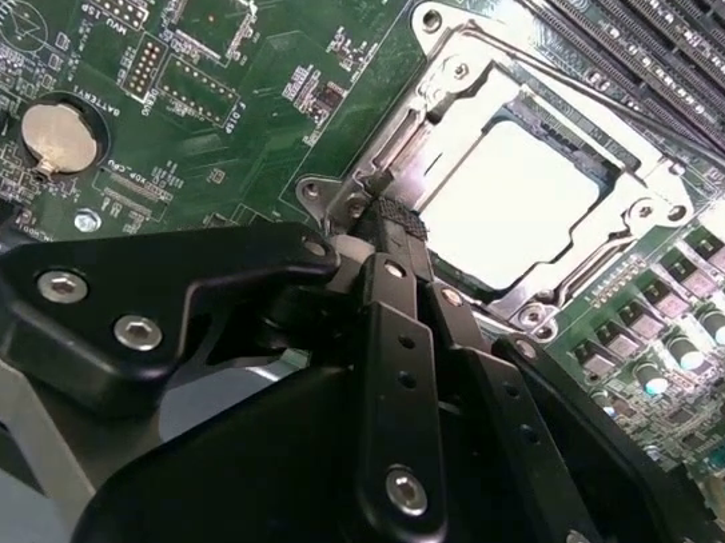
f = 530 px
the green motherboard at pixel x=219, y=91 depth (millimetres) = 141
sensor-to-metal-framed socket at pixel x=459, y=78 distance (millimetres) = 134
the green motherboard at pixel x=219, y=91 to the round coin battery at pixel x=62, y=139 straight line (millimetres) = 45
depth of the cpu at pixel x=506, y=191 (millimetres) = 149
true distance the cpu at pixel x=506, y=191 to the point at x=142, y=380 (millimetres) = 112
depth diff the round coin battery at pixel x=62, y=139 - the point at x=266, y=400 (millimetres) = 63
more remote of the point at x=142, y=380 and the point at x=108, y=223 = point at x=108, y=223
